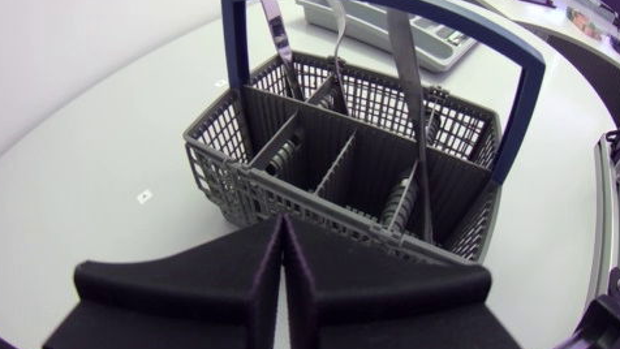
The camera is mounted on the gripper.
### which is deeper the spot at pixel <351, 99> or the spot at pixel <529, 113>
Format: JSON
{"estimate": "spot at pixel <351, 99>"}

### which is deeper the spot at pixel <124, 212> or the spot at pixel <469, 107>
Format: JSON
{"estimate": "spot at pixel <124, 212>"}

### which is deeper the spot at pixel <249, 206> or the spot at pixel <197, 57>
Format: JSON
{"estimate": "spot at pixel <197, 57>"}

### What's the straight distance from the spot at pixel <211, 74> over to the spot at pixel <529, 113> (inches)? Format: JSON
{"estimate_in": 18.7}

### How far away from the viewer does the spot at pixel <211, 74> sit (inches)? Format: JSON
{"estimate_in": 18.6}

